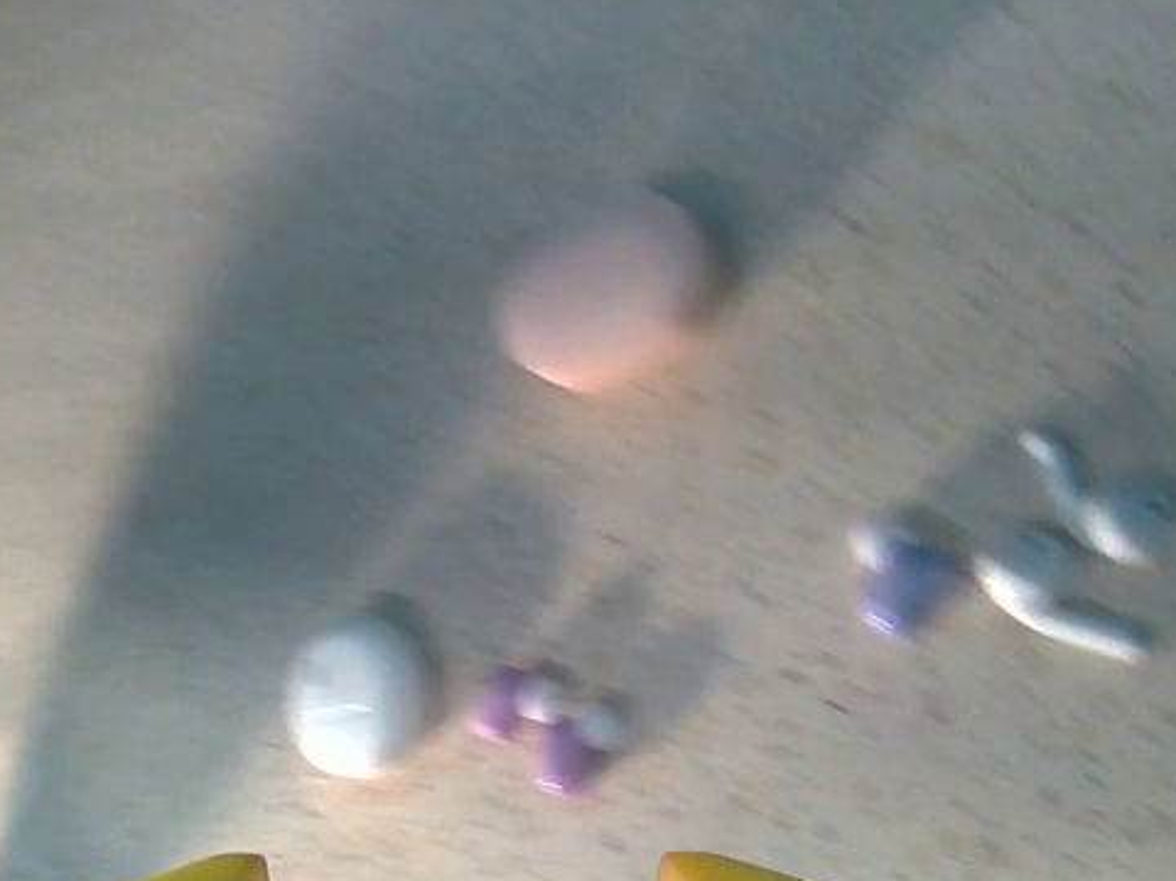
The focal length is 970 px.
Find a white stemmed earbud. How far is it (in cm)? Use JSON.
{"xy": [1025, 573], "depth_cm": 19.3}
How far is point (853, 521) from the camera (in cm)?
22.6
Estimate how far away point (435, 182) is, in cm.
32.9
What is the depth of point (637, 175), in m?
0.28
